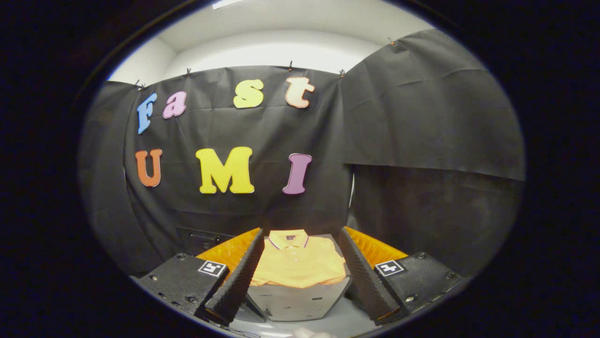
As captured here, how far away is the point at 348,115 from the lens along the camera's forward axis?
0.869 m

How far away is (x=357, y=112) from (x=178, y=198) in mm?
1314

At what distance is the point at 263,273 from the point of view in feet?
1.074

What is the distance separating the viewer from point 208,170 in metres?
0.787

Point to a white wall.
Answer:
[281,47]

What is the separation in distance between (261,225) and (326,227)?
439mm

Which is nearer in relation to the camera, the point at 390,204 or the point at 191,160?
the point at 390,204

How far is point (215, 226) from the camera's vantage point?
0.826 meters

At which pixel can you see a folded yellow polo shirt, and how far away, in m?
(297, 263), 0.397 m

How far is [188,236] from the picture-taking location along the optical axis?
0.501 meters

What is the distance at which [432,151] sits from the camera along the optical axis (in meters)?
0.344

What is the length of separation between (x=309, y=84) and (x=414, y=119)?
788 mm

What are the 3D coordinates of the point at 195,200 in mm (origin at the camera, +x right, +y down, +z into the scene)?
(-711, 224, 781)

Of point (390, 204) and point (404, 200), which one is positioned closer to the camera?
point (404, 200)

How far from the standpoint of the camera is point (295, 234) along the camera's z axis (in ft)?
1.921

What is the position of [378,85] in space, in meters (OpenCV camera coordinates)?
(0.359, -0.468, 0.544)

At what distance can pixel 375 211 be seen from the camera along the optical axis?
2.383 feet

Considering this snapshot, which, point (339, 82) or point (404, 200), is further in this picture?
point (339, 82)

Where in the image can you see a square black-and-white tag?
[211, 267]

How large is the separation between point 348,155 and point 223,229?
38.97 inches
